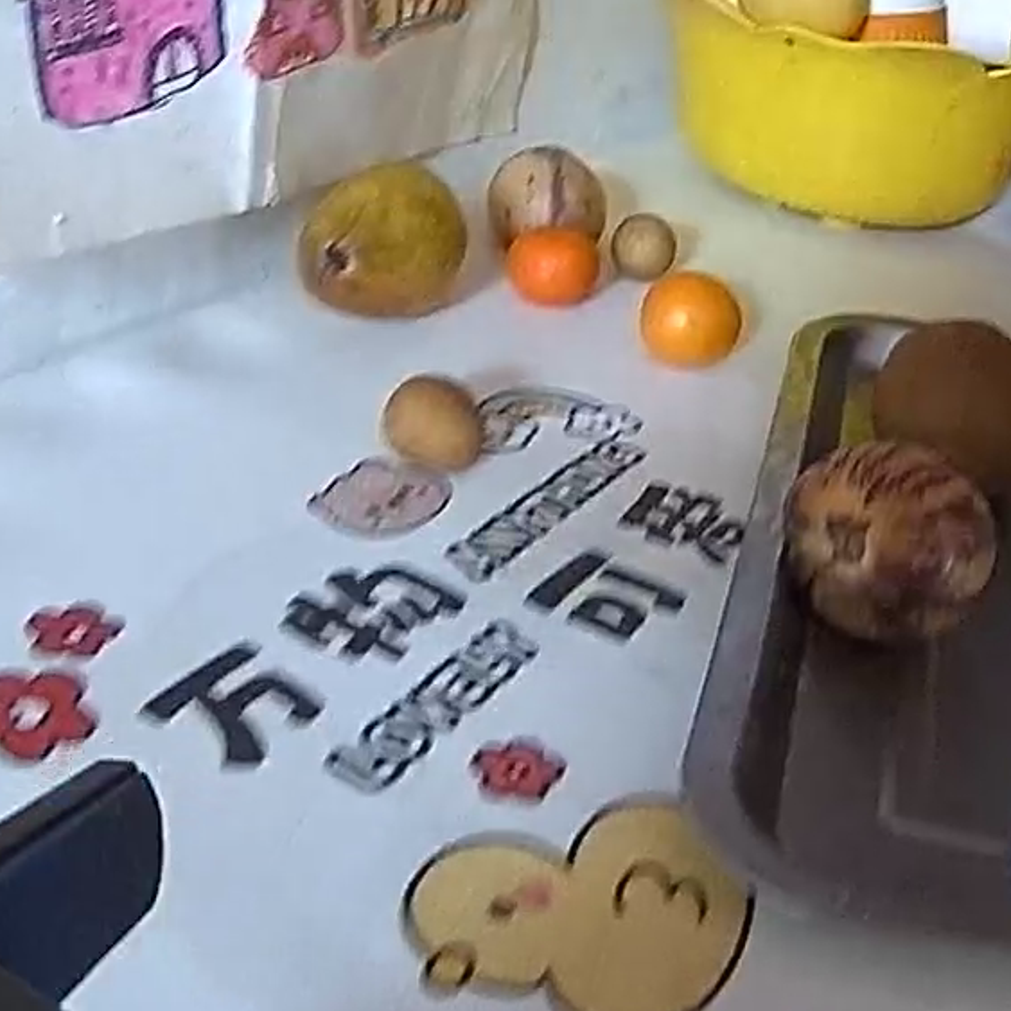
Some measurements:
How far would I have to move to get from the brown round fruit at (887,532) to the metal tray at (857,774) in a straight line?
6.0 cm
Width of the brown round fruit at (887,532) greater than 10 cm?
nope
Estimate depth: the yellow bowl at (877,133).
57.1 cm
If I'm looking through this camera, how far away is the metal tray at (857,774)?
29.0 cm
